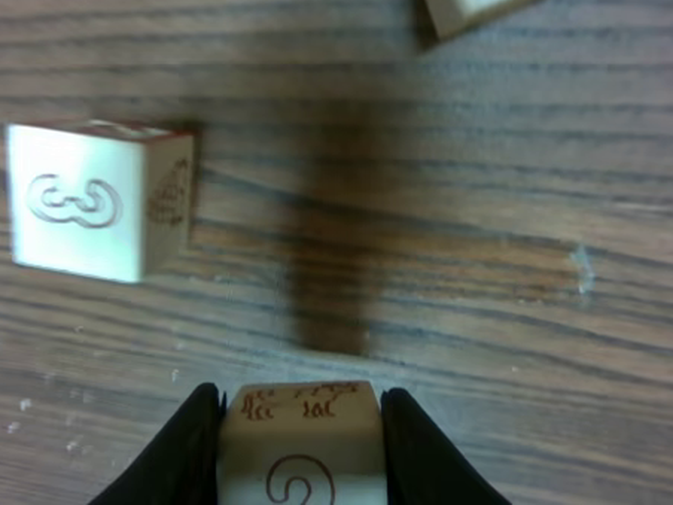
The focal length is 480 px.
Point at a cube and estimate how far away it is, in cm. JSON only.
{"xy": [99, 172], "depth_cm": 9.9}
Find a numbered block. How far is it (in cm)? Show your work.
Location: (300, 432)
Edges: (219, 443), (383, 443)
Apparent size = 383 - 219 = 164 px
True size ≈ 2.7 cm
Distance from the camera = focal length × true size / apparent size = 480 × 2.7 / 164 = 7.9 cm
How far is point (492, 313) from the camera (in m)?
0.129
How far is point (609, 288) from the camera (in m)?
0.124
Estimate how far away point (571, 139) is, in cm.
11.6
